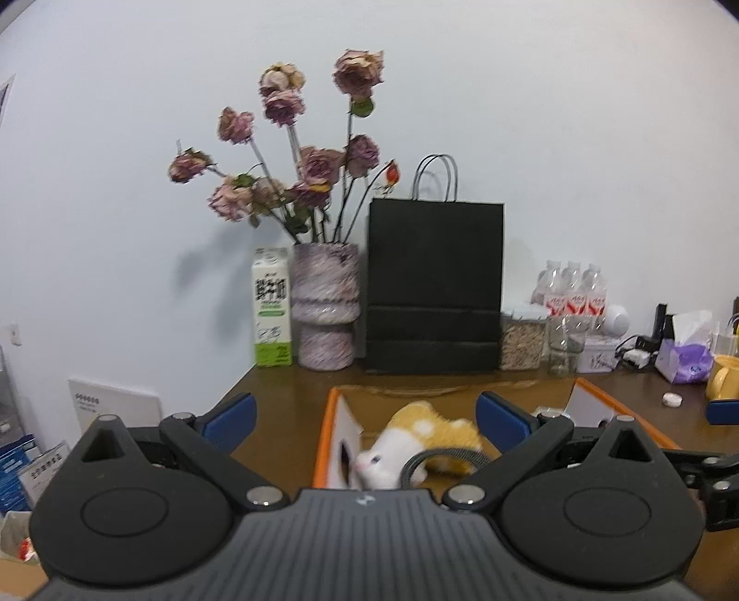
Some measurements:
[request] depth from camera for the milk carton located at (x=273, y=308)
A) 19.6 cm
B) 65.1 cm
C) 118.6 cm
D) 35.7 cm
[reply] B
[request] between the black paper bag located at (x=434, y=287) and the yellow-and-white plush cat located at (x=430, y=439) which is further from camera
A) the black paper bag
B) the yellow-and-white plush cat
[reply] A
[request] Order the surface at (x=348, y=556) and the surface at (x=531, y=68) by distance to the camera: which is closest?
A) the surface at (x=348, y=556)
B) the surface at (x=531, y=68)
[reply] A
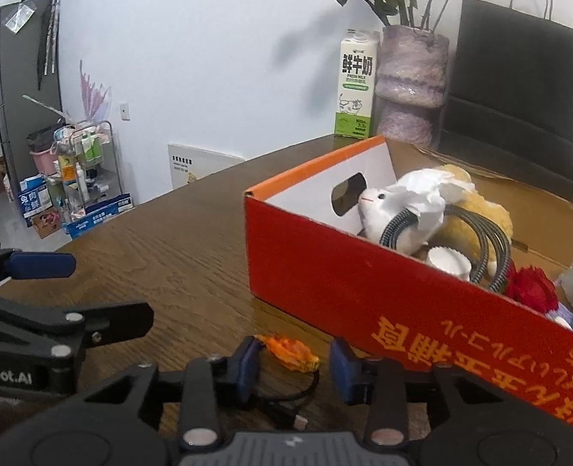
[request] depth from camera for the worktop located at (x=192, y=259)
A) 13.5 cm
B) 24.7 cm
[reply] B
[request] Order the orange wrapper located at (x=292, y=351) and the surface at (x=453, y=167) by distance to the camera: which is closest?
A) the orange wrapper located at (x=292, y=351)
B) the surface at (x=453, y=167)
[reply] A
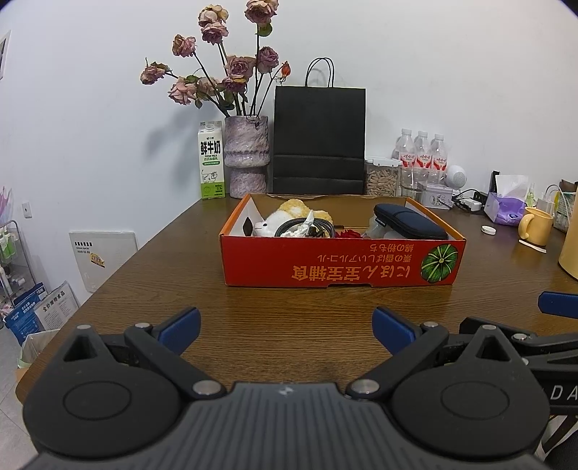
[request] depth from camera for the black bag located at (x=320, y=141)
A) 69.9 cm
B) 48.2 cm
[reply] A
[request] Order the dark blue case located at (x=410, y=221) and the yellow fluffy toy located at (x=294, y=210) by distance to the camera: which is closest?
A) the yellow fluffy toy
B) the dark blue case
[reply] B
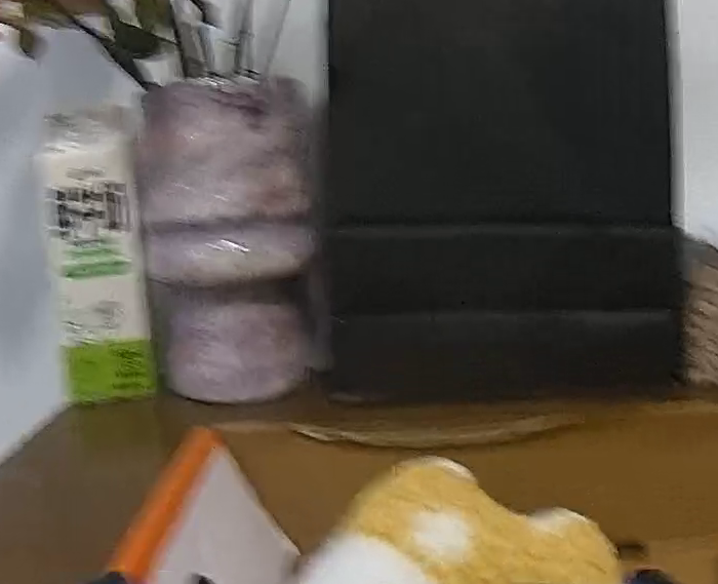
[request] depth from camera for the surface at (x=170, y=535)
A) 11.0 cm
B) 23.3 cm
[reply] B
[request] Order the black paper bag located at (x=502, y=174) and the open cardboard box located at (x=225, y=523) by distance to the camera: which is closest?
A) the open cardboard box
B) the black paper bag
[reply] A
